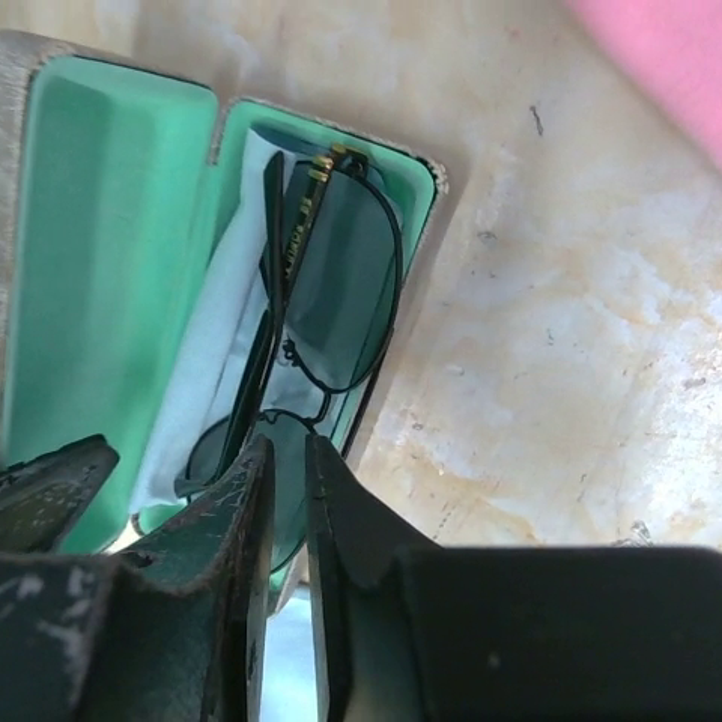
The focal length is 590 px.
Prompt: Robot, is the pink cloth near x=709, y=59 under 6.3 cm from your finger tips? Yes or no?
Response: no

